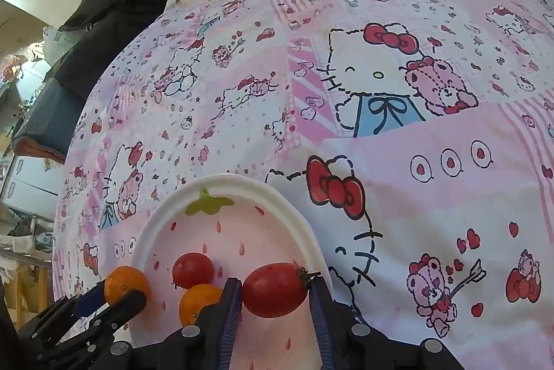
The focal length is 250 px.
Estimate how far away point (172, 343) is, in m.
0.07
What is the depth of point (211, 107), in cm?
24.1
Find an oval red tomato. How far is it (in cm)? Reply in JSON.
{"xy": [275, 290], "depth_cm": 11.5}
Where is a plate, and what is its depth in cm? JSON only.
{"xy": [305, 232], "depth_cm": 14.7}
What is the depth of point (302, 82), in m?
0.18
